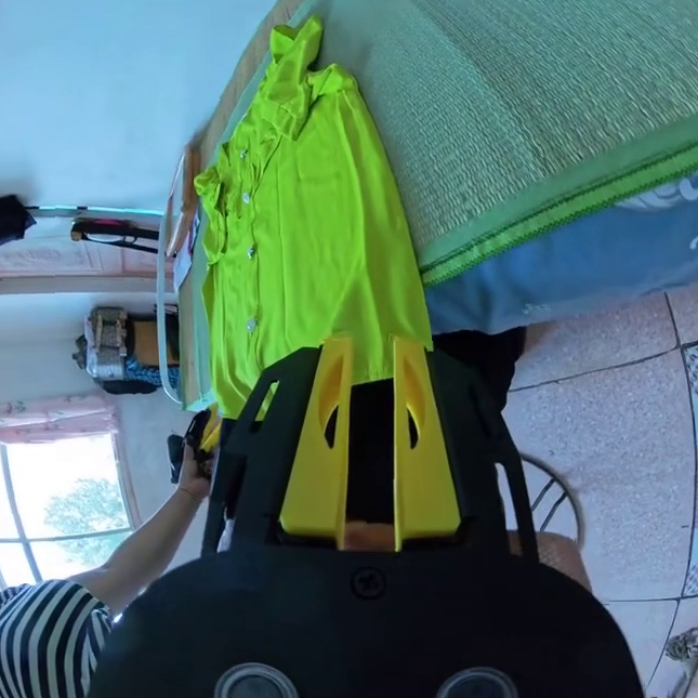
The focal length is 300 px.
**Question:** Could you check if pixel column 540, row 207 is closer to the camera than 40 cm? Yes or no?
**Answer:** Yes.

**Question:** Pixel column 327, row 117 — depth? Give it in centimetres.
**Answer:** 40.7 cm.

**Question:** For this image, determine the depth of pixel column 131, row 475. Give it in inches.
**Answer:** 127.8 in.

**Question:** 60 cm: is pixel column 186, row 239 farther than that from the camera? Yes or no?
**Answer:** Yes.

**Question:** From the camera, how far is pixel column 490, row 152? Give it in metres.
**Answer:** 0.217 m.

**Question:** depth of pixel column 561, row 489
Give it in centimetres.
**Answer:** 79.8 cm.

